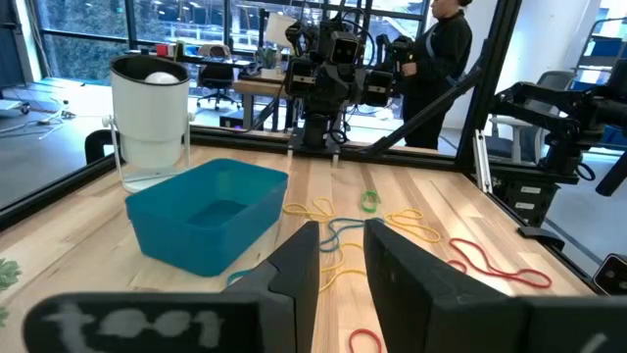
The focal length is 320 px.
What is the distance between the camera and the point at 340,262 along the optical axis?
39.4 centimetres

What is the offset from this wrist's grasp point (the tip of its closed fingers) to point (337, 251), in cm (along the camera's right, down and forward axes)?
(1.8, 7.4, 30.6)

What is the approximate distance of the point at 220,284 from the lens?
33.7 cm

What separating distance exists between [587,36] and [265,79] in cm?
366.3

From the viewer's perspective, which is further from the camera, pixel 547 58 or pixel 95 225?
pixel 547 58

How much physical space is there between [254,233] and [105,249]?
174 millimetres

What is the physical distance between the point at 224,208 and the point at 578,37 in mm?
4599

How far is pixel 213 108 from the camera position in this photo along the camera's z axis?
4072mm

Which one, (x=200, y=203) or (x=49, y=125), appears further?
(x=49, y=125)

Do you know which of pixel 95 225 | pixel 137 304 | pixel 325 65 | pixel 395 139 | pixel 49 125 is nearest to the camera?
pixel 137 304

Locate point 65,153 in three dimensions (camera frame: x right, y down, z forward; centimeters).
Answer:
(-220.1, -23.3, 275.5)

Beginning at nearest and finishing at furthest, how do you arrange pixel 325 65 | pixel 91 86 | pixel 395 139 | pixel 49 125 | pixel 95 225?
1. pixel 95 225
2. pixel 325 65
3. pixel 395 139
4. pixel 49 125
5. pixel 91 86

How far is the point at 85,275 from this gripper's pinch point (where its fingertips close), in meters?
0.344

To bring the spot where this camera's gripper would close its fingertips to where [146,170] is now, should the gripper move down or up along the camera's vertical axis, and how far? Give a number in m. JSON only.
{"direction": "up", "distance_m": 0.036}

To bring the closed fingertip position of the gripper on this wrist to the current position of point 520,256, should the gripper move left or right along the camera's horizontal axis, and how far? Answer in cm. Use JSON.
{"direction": "right", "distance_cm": 28.1}

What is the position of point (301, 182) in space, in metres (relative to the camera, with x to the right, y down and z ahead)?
(-0.028, 0.005, 0.610)

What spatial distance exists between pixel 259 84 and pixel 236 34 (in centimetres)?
184.3

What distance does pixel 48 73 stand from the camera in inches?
158.93

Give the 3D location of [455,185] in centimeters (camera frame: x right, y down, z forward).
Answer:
(29.8, 1.2, 67.7)

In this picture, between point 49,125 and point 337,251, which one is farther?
point 49,125

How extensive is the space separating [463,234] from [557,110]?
57.9 cm

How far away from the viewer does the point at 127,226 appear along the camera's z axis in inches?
16.37

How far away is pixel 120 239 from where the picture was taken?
0.391 m

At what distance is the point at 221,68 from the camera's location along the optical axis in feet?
12.571

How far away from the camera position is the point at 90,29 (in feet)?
12.427

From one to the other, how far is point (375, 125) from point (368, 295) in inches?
133.97

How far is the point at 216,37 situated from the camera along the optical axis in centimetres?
373.3
